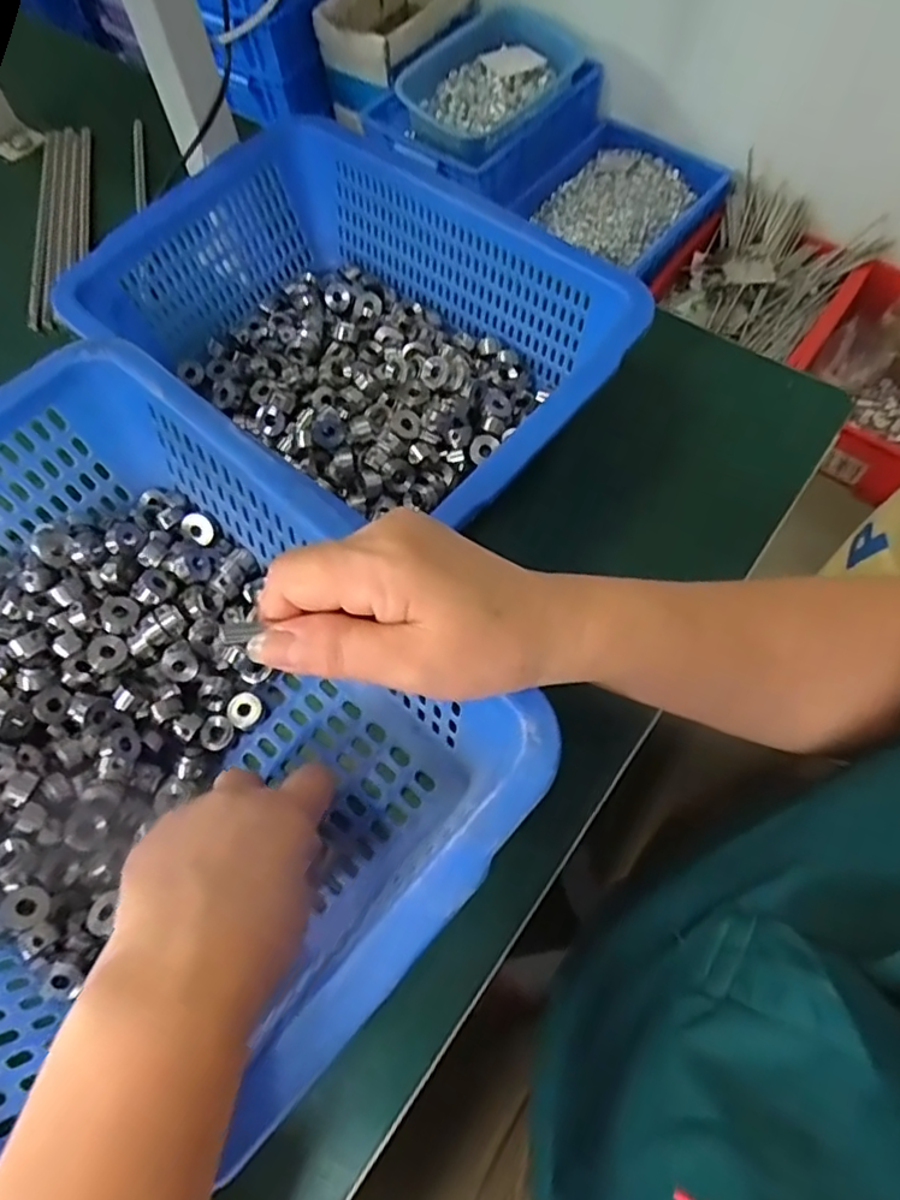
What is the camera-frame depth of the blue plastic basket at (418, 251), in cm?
45.7
